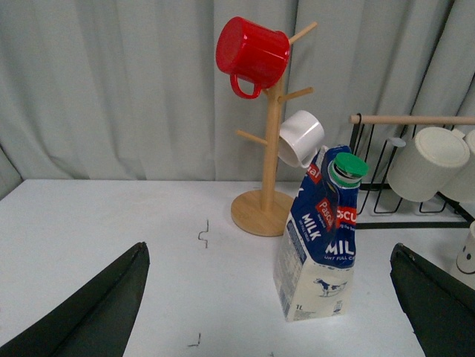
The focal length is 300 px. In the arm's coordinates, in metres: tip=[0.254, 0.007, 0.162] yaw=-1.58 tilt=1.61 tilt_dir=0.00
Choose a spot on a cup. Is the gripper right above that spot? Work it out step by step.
Cup: at (302, 133)
Where the gripper would land: below the image
Error right in the image ≈ 0.095 m
Error up in the image ≈ 0.367 m
Image right, in the arm's axes = (cos(yaw), sin(yaw)) = (cos(-1.58), sin(-1.58)) = (-0.009, -1.000)
Image up, in the arm's axes = (-sin(yaw), cos(yaw)) = (1.000, -0.009)
Move = error right × image right + error up × image up = 0.095 × (-0.009, -1.000) + 0.367 × (1.000, -0.009) = (0.366, -0.098) m
New position = tip + move = (0.254, 0.007) + (0.366, -0.098) = (0.620, -0.091) m
Length of the move = √(0.366² + (-0.098)²) = 0.379 m
Lined up (within 0.02 m)? 0.379 ≥ 0.02, so no
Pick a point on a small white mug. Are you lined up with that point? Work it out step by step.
Small white mug: at (433, 158)
Where the gripper would land: below the image
Error right in the image ≈ 0.269 m
Error up in the image ≈ 0.302 m
Image right, in the arm's axes = (cos(yaw), sin(yaw)) = (cos(-1.58), sin(-1.58)) = (-0.009, -1.000)
Image up, in the arm's axes = (-sin(yaw), cos(yaw)) = (1.000, -0.009)
Move = error right × image right + error up × image up = 0.269 × (-0.009, -1.000) + 0.302 × (1.000, -0.009) = (0.300, -0.272) m
New position = tip + move = (0.254, 0.007) + (0.300, -0.272) = (0.554, -0.265) m
Length of the move = √(0.300² + (-0.272)²) = 0.405 m
Lined up (within 0.02 m)? 0.405 ≥ 0.02, so no
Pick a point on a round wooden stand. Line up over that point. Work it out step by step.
Round wooden stand: at (257, 222)
Where the gripper would land: below the image
Error right in the image ≈ 0.033 m
Error up in the image ≈ 0.333 m
Image right, in the arm's axes = (cos(yaw), sin(yaw)) = (cos(-1.58), sin(-1.58)) = (-0.009, -1.000)
Image up, in the arm's axes = (-sin(yaw), cos(yaw)) = (1.000, -0.009)
Move = error right × image right + error up × image up = 0.033 × (-0.009, -1.000) + 0.333 × (1.000, -0.009) = (0.333, -0.036) m
New position = tip + move = (0.254, 0.007) + (0.333, -0.036) = (0.587, -0.029) m
Length of the move = √(0.333² + (-0.036)²) = 0.335 m
Lined up before moving (within 0.02 m)? 0.335 ≥ 0.02, so no
